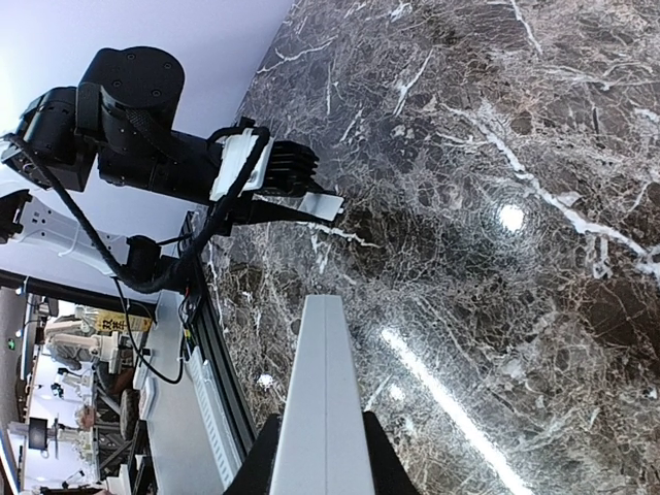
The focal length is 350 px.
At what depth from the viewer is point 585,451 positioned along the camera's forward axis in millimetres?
117

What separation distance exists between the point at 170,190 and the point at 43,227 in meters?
0.296

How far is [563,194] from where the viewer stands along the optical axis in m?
0.160

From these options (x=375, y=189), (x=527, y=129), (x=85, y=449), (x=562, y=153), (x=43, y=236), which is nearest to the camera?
(x=562, y=153)

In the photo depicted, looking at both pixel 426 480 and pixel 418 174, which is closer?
pixel 426 480

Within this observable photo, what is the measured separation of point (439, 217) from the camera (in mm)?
228

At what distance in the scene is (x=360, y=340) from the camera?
0.855ft

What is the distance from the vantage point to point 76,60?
0.510 metres

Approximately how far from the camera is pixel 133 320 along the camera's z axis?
85.1 centimetres

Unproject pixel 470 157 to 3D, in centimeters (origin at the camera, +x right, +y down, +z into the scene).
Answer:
(10.0, -6.1, 21.6)

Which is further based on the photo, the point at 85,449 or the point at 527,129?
the point at 85,449

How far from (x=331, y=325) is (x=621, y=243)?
0.480 ft

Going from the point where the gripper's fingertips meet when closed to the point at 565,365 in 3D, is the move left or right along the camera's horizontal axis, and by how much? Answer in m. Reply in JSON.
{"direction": "right", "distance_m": 0.122}

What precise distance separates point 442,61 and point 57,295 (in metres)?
0.919

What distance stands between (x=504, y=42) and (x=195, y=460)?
640 mm

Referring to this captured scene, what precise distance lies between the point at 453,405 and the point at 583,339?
0.280 ft

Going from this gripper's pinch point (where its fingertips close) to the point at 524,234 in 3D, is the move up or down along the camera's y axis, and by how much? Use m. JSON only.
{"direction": "up", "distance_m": 0.060}

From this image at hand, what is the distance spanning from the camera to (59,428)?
7.531ft

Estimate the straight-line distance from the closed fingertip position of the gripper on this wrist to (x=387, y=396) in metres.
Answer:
0.150

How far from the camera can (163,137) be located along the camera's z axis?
221 mm

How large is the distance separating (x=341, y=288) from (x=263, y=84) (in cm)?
46.1

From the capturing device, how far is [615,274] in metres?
0.129

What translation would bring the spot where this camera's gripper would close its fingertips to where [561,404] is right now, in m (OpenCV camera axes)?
(0.119, 0.026, 0.042)

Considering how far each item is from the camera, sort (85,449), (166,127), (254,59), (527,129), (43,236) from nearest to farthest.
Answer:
(527,129)
(166,127)
(43,236)
(254,59)
(85,449)

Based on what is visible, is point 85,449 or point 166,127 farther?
point 85,449

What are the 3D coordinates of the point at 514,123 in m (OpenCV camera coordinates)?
(0.123, -0.079, 0.192)

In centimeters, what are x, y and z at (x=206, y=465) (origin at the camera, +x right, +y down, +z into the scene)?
(-16.4, 31.4, 42.8)
